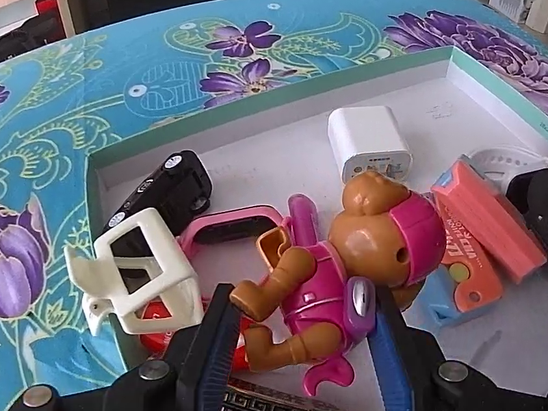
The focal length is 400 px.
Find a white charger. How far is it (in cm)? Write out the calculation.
Position in the image: (370, 140)
Edges: (330, 144), (407, 143)
Apparent size = √((407 - 330)² + (144 - 143)²) = 77 px
True size ≈ 4.5 cm
Depth = focal length × true size / apparent size = 400 × 4.5 / 77 = 23.4 cm
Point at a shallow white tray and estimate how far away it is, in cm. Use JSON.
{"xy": [479, 95], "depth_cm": 29.5}
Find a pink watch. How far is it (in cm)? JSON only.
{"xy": [233, 225], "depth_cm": 19.4}
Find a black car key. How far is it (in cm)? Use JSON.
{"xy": [168, 186], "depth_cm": 19.7}
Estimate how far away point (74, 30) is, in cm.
82.4
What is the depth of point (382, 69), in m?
0.283
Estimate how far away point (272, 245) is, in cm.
13.2
